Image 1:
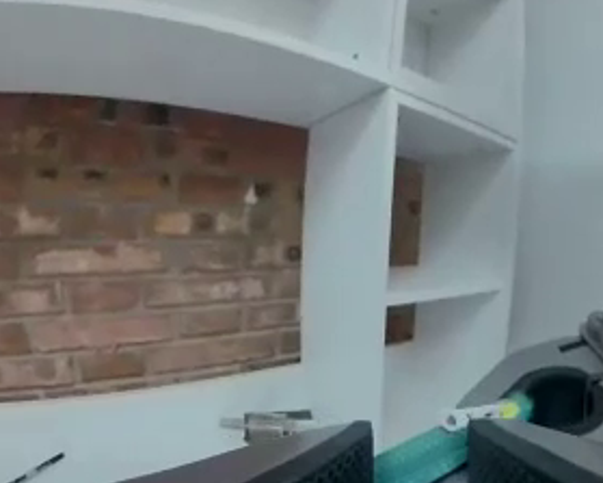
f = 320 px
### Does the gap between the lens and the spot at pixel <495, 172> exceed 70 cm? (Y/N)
N

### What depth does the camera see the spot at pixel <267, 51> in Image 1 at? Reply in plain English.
The depth is 31.7 cm.

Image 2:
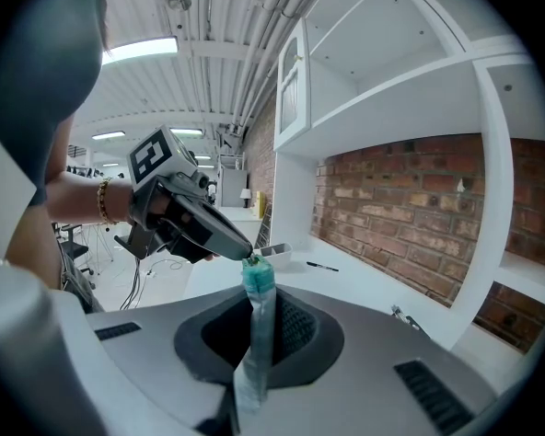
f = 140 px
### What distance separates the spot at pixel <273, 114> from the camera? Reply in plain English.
Roughly 154.4 cm.

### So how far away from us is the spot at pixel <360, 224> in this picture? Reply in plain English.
55.8 cm or so.

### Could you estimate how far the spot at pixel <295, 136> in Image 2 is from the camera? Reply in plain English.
Somewhere near 46.1 cm.

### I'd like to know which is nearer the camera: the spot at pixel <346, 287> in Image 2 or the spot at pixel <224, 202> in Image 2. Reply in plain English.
The closer one is the spot at pixel <346, 287> in Image 2.

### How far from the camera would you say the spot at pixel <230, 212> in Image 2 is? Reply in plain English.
Estimated at 209.6 cm.

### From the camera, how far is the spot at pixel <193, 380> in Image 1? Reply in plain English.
Roughly 60.4 cm from the viewpoint.

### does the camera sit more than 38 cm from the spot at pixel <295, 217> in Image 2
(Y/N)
Y

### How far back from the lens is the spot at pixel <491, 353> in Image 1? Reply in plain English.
Somewhere near 49.8 cm.

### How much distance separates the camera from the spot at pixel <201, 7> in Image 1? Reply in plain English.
I'd say 49.6 cm.

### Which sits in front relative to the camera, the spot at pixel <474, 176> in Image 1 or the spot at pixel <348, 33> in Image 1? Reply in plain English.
The spot at pixel <348, 33> in Image 1 is closer.

